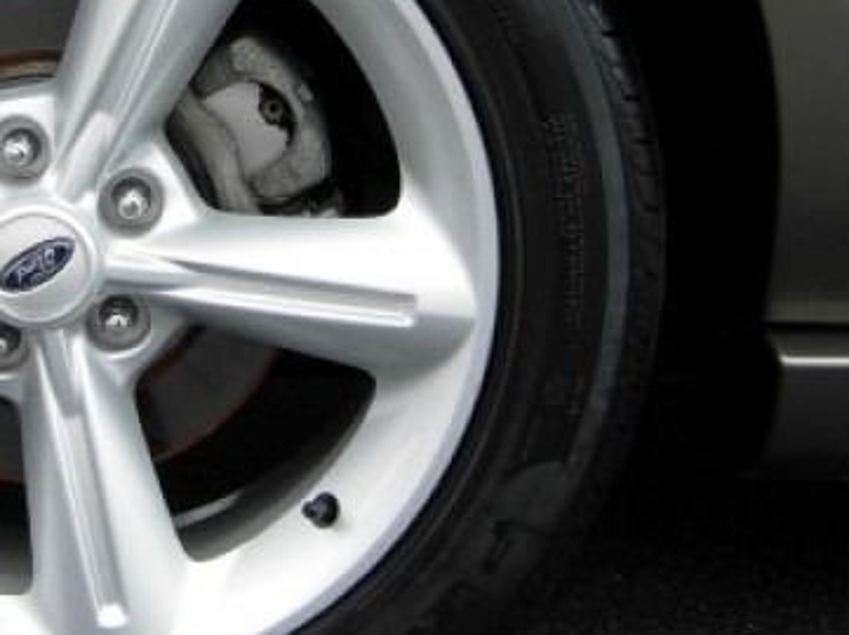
Prompt: Any idea how wide the silver brake caliper located at [257, 132] is, in feet?
Response: 0.4

